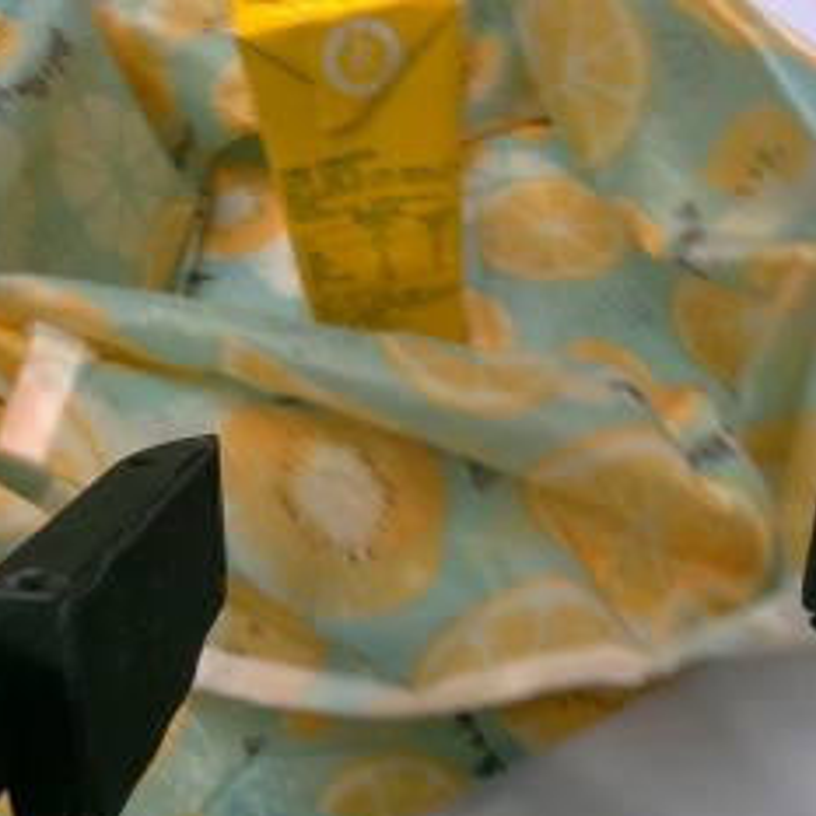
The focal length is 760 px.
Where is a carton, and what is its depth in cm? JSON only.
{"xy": [355, 166], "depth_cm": 15.7}
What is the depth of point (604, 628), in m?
0.122
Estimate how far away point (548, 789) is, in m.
0.159
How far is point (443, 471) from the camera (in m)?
0.149
